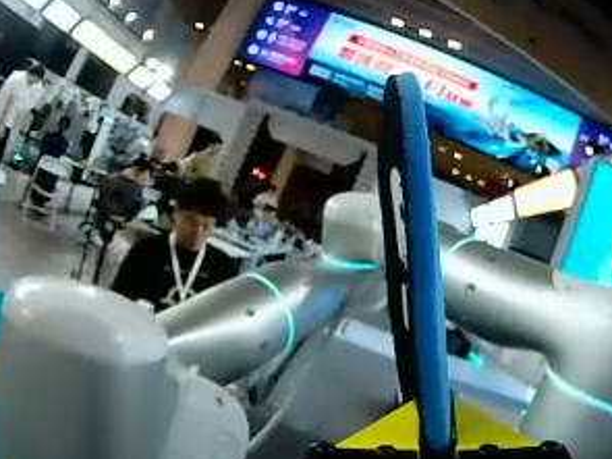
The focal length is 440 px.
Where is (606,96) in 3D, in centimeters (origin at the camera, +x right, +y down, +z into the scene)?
(369.0, -175.8, 442.0)

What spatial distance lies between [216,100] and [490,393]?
6144mm

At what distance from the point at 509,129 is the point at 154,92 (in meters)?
5.751

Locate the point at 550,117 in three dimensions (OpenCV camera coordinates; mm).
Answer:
(3583, -1739, 5696)

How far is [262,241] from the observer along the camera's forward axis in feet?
16.205

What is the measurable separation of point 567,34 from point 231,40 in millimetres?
5069

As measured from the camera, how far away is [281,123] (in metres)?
6.846

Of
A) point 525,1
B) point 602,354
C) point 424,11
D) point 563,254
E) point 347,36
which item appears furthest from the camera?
point 347,36

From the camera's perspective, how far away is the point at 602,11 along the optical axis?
4.022m

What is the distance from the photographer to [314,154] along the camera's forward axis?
6784 mm

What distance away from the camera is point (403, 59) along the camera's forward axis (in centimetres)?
620.6

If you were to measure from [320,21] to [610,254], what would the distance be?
20.556 feet

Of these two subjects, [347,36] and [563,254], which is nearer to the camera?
[563,254]

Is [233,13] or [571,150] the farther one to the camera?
[233,13]

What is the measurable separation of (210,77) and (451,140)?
3.987 meters

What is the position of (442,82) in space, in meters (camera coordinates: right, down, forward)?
(1.953, -2.227, 6.083)

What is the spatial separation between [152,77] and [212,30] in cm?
125.4

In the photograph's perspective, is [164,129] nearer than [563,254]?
No

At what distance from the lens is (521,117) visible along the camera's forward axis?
581.0 cm

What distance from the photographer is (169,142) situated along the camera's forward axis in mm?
6843

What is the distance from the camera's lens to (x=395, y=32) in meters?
6.186

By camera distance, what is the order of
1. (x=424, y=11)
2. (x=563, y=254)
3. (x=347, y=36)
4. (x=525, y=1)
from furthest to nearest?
1. (x=347, y=36)
2. (x=424, y=11)
3. (x=525, y=1)
4. (x=563, y=254)

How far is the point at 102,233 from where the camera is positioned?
2.797 metres
